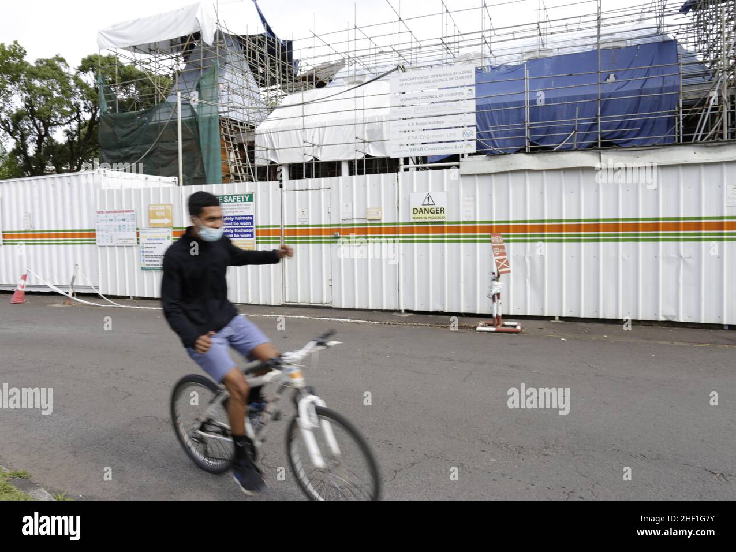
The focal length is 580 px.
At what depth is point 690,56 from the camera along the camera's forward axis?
15.7 metres

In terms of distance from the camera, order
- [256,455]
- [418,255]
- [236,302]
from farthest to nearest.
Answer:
[236,302] → [418,255] → [256,455]

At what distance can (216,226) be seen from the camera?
3.79m

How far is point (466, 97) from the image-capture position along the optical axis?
39.3ft

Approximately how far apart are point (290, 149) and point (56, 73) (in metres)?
18.9

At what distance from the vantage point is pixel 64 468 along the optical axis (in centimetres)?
437

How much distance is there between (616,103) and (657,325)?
9241 mm

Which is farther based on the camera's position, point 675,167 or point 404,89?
point 404,89

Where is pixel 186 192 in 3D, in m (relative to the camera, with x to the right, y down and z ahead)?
(-4.33, -1.99, 13.75)

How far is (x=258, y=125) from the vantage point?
76.3ft

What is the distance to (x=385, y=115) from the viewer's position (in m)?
19.4

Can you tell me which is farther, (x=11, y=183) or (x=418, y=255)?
(x=11, y=183)

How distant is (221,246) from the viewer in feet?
12.9

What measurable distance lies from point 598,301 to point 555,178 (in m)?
2.33

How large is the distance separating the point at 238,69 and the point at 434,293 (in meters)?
16.6

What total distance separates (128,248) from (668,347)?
12355 mm

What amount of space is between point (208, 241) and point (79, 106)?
112 ft

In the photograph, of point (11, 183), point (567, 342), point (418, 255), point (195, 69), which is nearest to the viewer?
point (567, 342)

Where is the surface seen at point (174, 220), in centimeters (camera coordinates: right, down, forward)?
(-470, -136, 1399)

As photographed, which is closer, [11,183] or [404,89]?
[404,89]

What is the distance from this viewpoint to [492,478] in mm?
4015

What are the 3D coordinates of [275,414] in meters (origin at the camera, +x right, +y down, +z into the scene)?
(-0.60, 0.90, 3.72)
